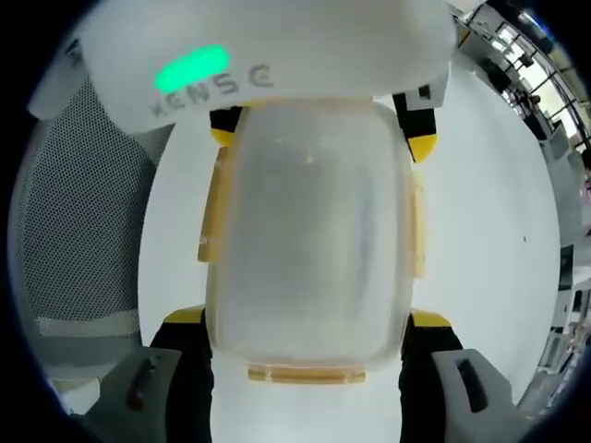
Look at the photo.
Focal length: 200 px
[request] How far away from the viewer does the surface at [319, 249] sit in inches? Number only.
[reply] 3.5
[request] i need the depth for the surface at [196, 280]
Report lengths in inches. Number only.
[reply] 5.9
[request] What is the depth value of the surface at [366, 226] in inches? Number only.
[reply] 3.6
